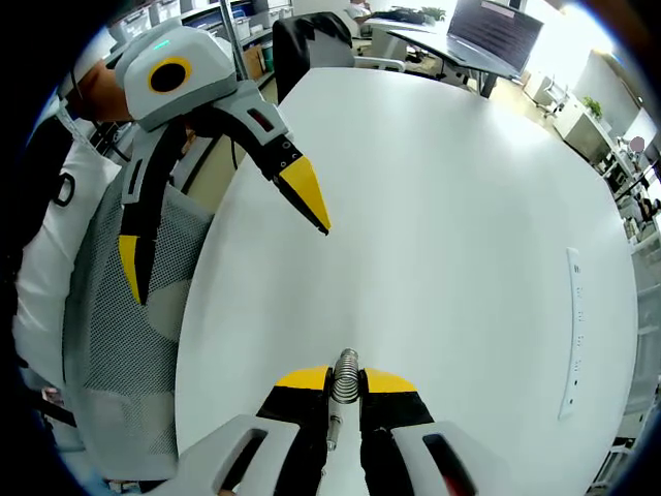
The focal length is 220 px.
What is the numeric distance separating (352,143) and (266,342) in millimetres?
293

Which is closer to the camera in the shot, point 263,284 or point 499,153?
point 263,284

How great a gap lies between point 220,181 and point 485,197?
1.45 metres

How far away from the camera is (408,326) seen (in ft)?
0.69

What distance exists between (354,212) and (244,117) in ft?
0.56

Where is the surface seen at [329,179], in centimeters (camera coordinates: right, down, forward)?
(-1.3, -11.1, 27.2)

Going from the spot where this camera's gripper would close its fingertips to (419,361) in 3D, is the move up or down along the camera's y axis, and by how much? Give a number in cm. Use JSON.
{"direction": "down", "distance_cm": 3.8}

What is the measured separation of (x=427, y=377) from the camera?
0.19 m

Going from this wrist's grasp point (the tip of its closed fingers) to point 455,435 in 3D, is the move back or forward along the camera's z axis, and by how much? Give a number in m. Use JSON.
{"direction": "back", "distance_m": 0.081}

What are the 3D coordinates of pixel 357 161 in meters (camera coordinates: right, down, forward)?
(0.024, -0.142, 0.280)

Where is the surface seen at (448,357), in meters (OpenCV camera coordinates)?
(0.115, 0.099, 0.198)

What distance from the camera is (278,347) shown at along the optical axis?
209 millimetres

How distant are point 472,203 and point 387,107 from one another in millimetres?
238

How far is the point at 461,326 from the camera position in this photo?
0.682 feet

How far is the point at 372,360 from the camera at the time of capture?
7.98 inches

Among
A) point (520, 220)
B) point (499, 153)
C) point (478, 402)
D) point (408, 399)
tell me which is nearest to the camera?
point (408, 399)

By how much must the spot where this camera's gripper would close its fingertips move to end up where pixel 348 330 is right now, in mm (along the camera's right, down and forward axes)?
(4, 4, 88)

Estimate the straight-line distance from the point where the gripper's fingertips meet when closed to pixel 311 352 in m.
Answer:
0.09

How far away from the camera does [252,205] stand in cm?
26.5

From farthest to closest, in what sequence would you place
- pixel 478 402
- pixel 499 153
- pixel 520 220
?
pixel 499 153 → pixel 520 220 → pixel 478 402

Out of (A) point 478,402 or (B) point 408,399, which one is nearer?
(B) point 408,399

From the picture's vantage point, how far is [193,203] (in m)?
0.25

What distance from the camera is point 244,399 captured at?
0.19 meters

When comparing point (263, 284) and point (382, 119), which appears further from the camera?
point (382, 119)

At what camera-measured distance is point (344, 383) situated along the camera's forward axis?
0.317ft

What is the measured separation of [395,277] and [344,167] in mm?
161

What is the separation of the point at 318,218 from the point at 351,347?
13.8cm
